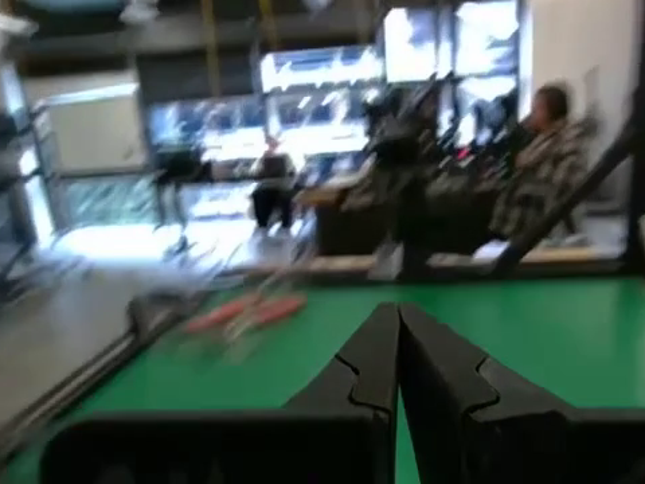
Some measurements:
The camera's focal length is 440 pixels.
**Question:** Find the depth of pixel (74,47). Report lengths in metres. Answer in JSON.
**Answer:** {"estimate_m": 4.01}

**Question:** Which is closer to where the photo was taken from, pixel (418,316) or pixel (83,57)? Answer in JSON.
**Answer:** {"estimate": "pixel (418,316)"}

**Question:** Depth to pixel (198,54), please. Report lengths in metres. Answer in JSON.
**Answer:** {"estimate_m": 3.87}

**Question:** which of pixel (509,246) and pixel (3,394) does the camera see from farther away
Answer in JSON.
**Answer:** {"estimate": "pixel (3,394)"}

**Question:** depth of pixel (23,57)
Report lengths in metres. Answer in JSON.
**Answer:** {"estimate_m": 4.07}

**Question:** Could you work out the distance between pixel (509,246) and pixel (74,47) in metres? Answer in JSON.
**Answer:** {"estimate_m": 4.47}

